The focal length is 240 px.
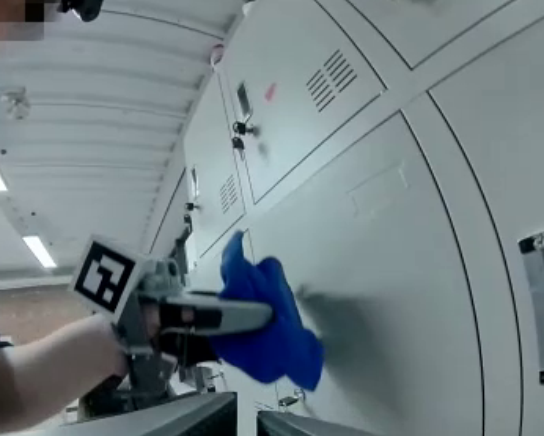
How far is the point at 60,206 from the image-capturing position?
2.309 metres

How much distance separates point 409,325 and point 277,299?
0.434 ft

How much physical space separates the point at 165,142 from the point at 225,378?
2327 mm

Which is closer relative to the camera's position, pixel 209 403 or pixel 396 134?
pixel 209 403

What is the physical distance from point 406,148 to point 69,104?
2344mm

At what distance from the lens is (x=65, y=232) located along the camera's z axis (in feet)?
8.671

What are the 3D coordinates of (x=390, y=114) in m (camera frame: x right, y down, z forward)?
(0.122, -0.112, 0.241)

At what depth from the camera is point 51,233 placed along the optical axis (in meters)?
2.541

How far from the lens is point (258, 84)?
1.511 ft

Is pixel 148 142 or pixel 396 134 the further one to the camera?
pixel 148 142

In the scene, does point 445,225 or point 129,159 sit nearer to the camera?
point 445,225

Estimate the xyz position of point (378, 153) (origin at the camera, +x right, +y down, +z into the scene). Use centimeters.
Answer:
(11.1, -7.1, 25.1)

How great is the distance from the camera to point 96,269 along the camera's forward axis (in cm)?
17.4

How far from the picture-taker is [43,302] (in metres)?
2.599

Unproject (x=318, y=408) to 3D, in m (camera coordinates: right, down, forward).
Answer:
(0.071, 0.254, 0.255)

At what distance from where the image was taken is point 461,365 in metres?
0.148

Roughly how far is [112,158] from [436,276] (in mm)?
2713

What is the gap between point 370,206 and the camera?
0.252 metres

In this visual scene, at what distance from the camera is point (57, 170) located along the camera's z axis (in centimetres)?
195.8

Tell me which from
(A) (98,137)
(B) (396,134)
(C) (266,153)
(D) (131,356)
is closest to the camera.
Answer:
(D) (131,356)

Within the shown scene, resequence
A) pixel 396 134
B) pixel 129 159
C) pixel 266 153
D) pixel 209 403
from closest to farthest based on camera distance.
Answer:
pixel 209 403 < pixel 396 134 < pixel 266 153 < pixel 129 159

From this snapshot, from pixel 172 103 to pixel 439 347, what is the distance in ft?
7.575

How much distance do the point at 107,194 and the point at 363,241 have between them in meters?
3.031
